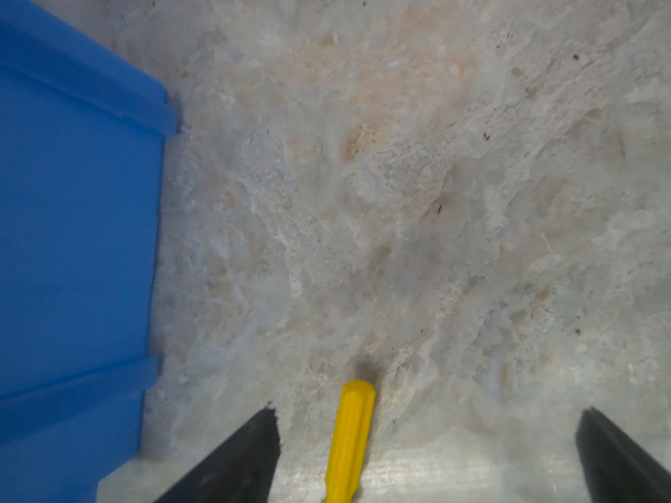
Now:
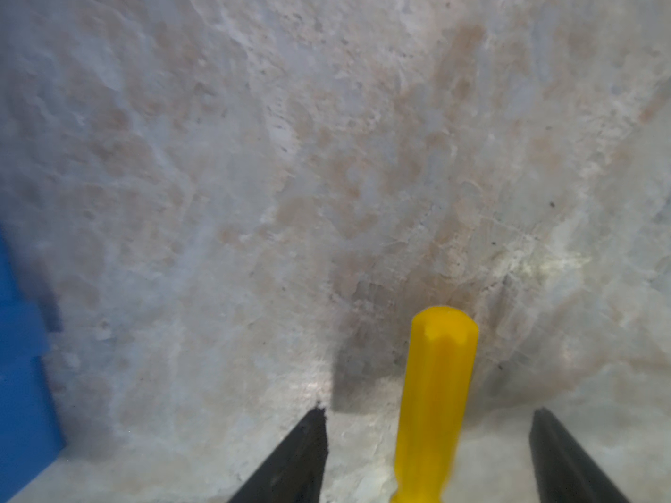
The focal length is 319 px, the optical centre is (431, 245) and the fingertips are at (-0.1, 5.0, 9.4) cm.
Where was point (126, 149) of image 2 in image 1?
[222, 285]
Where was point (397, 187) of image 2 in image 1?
[346, 315]
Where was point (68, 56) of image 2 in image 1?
[208, 242]
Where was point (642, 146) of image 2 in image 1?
[464, 306]
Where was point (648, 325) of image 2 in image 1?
[474, 404]
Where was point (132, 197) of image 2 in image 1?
[218, 307]
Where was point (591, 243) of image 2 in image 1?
[441, 353]
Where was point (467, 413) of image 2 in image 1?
[372, 450]
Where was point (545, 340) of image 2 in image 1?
[419, 407]
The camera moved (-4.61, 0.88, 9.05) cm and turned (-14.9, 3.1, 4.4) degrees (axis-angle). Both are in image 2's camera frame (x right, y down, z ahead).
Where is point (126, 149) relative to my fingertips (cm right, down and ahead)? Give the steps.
In image 1: (222, 285)
Lens distortion: small
Corrected for the turn = (222, 285) rotated by (14.9, -3.1, -4.4) degrees = (198, 219)
Shift in x = 198 - 126 = 72 px
Pixels from centre = 198 - 431 = -233 px
Depth = (focal length * move right - pixels from centre * move ahead) / shift = (319 * (-4.61) - (-233) * 9.05) / 72 = (-1470.59 - (-2108.65)) / 72 = 638.06 / 72 = 8.9 cm
Right of the camera ~ -8.5 cm
Down from the camera ~ -2.5 cm
From the fingertips = (right, down, depth) - fingertips = (-8.5, -2.5, 8.9) - (-0.1, 5.0, 9.4) = (-8.4, -7.5, -0.5) cm
If I closed now, would that point be between the fingertips? no
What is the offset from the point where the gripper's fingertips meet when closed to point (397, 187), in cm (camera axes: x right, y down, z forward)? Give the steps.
In image 1: (346, 315)
Lens distortion: small
Corrected for the turn = (346, 315) rotated by (14.9, -3.1, -4.4) degrees = (332, 238)
Shift in x = 332 - 397 = -65 px
Pixels from centre = 332 - 431 = -99 px
Depth = (focal length * move right - pixels from centre * move ahead) / shift = (319 * (-4.61) - (-99) * 9.05) / (-65) = (-1470.59 - (-895.95)) / (-65) = -574.64 / (-65) = 8.8 cm
Right of the camera = (x - centre x) * depth / focal length = (397 - 431) * 8.8 / 319 = -0.9 cm
Down from the camera = (y - centre y) * depth / focal length = (187 - 245) * 8.8 / 319 = -1.6 cm
From the fingertips = (right, down, depth) - fingertips = (-0.9, -1.6, 8.8) - (-0.1, 5.0, 9.4) = (-0.8, -6.6, -0.6) cm
If I closed now, would that point be between the fingertips? no
